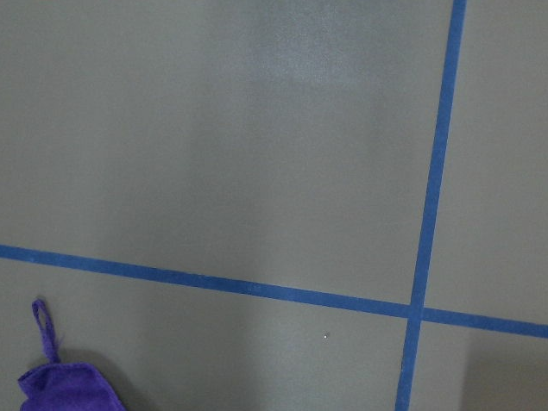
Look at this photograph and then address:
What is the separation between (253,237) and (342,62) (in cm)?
14.8

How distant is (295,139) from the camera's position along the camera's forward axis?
0.30 metres

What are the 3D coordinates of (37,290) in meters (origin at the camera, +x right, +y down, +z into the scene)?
(-0.178, 0.064, 0.300)

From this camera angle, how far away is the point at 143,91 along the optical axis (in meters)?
0.30

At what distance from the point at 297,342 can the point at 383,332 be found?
65 mm

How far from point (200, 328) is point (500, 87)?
0.29 m

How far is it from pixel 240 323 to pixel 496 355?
19.2cm

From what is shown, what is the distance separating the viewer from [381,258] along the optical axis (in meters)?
0.30

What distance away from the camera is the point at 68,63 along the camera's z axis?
0.30 m

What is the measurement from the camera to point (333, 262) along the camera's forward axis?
0.978ft

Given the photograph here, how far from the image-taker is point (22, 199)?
302 millimetres

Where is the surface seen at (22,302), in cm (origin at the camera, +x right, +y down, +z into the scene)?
(-18.9, 7.3, 30.0)

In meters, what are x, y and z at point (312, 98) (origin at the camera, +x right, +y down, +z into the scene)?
(0.029, -0.081, 0.301)

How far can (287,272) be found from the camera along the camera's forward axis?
11.75 inches

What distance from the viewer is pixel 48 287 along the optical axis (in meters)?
0.30

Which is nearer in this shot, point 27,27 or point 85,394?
point 85,394

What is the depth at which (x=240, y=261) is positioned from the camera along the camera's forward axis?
0.981ft

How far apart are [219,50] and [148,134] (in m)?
0.08

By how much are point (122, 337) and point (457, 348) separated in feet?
0.82
